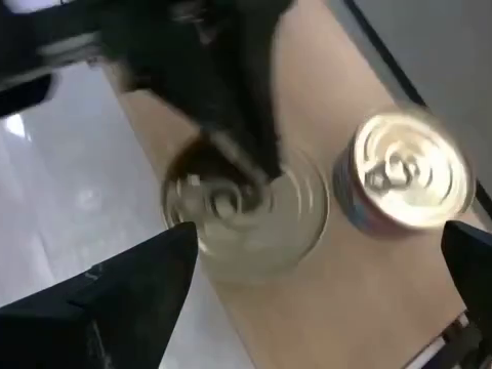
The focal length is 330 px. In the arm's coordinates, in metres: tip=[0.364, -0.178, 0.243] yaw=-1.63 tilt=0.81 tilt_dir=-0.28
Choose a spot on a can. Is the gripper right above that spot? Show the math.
Can: pixel (404, 179)
Going straight down, the gripper lands at: (278, 281)
Error right in the picture ≈ 0.072 m
Error up in the picture ≈ 0.060 m
Picture right, in the arm's axes = (cos(yaw), sin(yaw)) = (cos(-1.63), sin(-1.63)) = (-0.059, -0.998)
Picture up, in the arm's axes = (-sin(yaw), cos(yaw)) = (0.998, -0.059)
Move = error right · picture right + error up · picture up = 0.072 · (-0.059, -0.998) + 0.060 · (0.998, -0.059) = (0.056, -0.075) m
Target = tip + move = (0.364, -0.178) + (0.056, -0.075) = (0.420, -0.253) m
Length of the move = √(0.056² + (-0.075)²) = 0.094 m
Lined up (within 0.02 m)? 0.094 ≥ 0.02, so no
